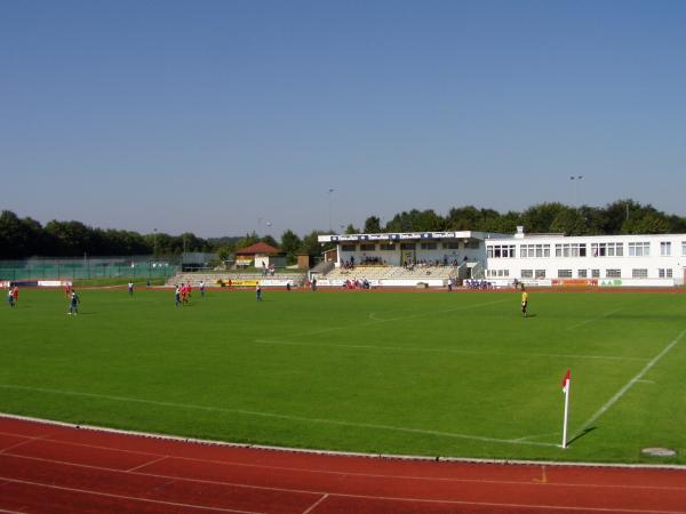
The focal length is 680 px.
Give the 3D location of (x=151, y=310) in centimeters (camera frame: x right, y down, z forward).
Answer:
(-1427, 396, 5097)

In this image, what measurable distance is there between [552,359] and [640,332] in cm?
933

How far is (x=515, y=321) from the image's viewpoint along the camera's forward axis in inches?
1485

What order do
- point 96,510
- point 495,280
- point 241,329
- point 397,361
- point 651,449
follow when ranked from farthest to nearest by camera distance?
point 495,280, point 241,329, point 397,361, point 651,449, point 96,510

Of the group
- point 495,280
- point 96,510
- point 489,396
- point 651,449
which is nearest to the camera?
point 96,510

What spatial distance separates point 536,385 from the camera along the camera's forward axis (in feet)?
63.4

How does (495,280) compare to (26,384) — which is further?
(495,280)

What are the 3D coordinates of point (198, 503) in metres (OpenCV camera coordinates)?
(-2.31, 3.93, 10.92)

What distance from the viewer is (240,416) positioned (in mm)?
16328

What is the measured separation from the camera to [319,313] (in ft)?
148

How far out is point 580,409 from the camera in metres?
16.5

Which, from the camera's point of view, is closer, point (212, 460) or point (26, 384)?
point (212, 460)

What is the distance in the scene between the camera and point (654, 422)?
15.1 m

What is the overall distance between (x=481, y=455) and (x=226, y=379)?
1013cm

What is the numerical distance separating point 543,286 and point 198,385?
208ft

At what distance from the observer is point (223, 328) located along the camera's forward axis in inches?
1441

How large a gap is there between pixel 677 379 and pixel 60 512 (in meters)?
16.7

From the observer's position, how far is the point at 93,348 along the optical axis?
2869 cm

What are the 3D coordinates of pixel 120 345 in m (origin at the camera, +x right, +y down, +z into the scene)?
(-9.63, 3.84, 29.62)

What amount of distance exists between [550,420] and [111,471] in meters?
9.36

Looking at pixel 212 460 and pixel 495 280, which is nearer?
pixel 212 460

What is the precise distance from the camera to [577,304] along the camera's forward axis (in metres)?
49.9

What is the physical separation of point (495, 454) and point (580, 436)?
2.27 meters
